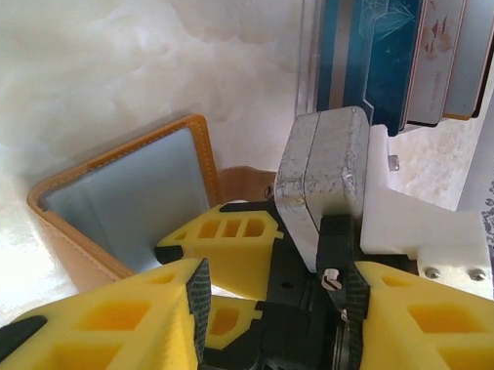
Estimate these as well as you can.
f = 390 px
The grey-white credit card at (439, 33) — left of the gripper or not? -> No
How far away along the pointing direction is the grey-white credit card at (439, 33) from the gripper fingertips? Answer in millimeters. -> 178
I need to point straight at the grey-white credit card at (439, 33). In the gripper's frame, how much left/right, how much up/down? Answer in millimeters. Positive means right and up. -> 101, 26
